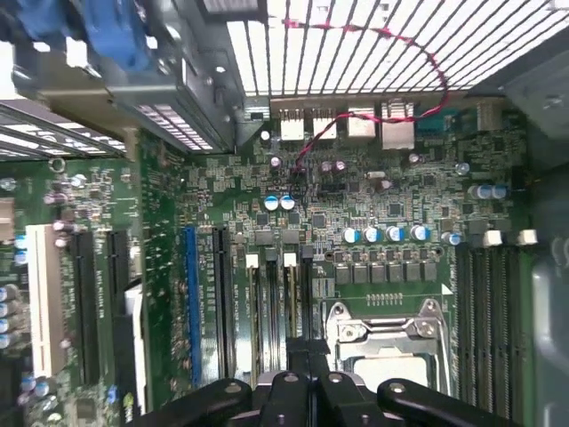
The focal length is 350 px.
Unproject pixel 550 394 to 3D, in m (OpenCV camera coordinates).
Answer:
(0.157, 0.103, 0.204)

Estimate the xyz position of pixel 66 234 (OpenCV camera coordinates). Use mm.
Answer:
(-125, 9, 202)

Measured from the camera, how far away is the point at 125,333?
5.53 inches

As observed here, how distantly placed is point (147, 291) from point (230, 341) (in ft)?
0.277

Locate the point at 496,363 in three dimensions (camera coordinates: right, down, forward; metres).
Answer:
(0.129, 0.087, 0.210)

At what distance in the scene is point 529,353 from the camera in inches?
8.35

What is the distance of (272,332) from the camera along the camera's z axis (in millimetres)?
209

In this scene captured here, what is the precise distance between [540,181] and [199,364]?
0.226 meters

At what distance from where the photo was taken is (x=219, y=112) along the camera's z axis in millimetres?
160

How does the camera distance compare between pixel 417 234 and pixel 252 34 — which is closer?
pixel 252 34

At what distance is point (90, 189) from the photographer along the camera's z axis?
0.208 metres

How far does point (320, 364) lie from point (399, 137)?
0.118 metres

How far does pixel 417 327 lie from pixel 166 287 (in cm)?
14.4

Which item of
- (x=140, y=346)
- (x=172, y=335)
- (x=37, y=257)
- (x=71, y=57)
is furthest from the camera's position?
(x=37, y=257)

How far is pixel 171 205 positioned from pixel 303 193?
0.253 ft

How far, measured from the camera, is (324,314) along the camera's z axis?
20.6 cm

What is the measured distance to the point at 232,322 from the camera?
209 mm

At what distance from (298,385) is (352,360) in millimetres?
111

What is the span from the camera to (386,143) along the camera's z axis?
0.181m

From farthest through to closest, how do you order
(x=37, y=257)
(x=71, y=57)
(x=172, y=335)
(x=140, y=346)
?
(x=37, y=257)
(x=172, y=335)
(x=140, y=346)
(x=71, y=57)

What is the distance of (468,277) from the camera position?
209mm

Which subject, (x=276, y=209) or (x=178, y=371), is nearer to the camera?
(x=178, y=371)

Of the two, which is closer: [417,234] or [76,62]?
[76,62]
